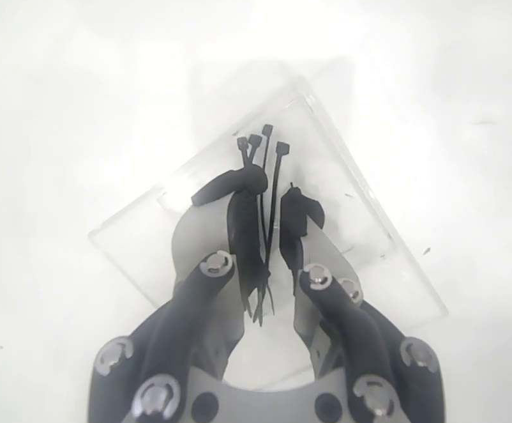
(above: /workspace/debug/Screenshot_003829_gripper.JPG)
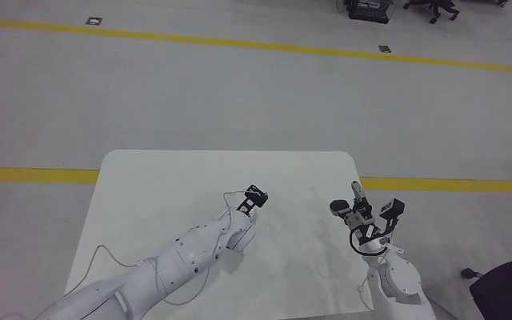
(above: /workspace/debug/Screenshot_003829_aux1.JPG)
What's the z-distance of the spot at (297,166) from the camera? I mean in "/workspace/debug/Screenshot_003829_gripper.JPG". Roughly 0.128 m.
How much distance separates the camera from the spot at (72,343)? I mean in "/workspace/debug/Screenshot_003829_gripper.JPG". Roughly 0.194 m.
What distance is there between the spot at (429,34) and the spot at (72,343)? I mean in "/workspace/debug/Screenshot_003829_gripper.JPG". Roughly 0.254 m.
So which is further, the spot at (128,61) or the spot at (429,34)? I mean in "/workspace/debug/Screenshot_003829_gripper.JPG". The spot at (128,61).
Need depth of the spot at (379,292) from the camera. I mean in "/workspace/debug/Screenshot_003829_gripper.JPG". Roughly 0.144 m.
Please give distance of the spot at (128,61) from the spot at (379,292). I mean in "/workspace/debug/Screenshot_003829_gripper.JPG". Roughly 0.160 m.
